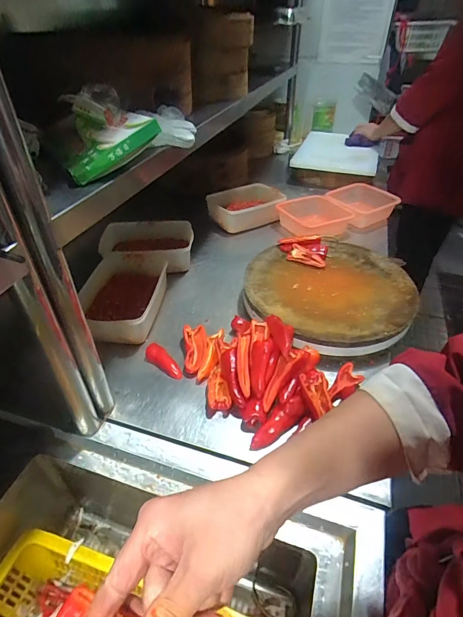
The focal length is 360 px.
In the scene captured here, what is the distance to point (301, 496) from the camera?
26.0cm

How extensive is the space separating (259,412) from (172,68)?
2.636 ft

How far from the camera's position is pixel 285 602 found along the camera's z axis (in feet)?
2.20

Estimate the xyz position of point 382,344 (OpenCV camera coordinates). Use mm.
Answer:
(328, 79, 783)

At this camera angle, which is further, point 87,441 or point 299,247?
point 299,247

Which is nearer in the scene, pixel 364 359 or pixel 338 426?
pixel 338 426

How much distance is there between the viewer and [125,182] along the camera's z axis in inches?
37.79

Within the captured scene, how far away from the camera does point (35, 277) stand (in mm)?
463

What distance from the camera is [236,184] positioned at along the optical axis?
1706 millimetres

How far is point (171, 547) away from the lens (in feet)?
0.73

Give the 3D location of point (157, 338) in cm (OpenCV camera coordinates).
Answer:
(-18.2, 7.4, 88.8)

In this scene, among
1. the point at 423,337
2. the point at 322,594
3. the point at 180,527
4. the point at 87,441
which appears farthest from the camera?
the point at 423,337

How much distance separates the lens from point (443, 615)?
0.30 m

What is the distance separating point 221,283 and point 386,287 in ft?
1.48

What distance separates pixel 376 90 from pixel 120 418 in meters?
1.89

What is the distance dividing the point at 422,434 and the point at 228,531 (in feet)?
0.60

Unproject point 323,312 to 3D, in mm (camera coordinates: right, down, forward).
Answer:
(213, 10, 835)

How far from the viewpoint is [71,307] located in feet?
1.76

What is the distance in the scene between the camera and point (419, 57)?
2224 mm

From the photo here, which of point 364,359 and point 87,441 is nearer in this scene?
point 87,441

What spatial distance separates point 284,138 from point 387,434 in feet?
7.18

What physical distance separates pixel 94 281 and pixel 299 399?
634 mm

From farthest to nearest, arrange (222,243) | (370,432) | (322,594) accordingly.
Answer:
(222,243)
(322,594)
(370,432)
